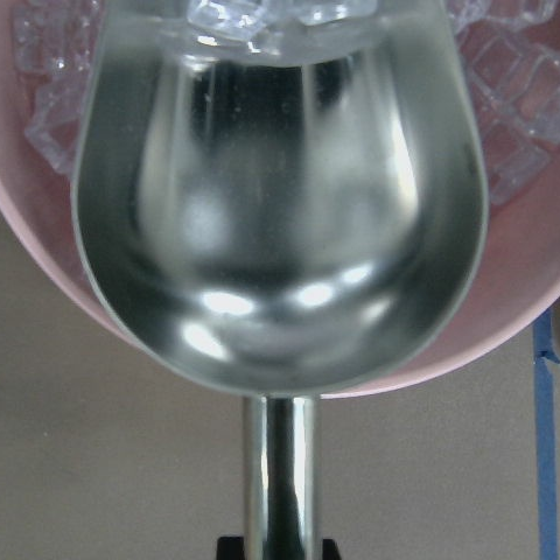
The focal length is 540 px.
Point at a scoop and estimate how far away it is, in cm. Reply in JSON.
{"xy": [280, 195], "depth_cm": 14.1}
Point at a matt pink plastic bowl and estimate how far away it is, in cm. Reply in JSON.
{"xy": [545, 236], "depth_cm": 17.2}
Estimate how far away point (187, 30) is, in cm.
15.1
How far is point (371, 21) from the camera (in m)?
0.151
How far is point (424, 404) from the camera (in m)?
0.256
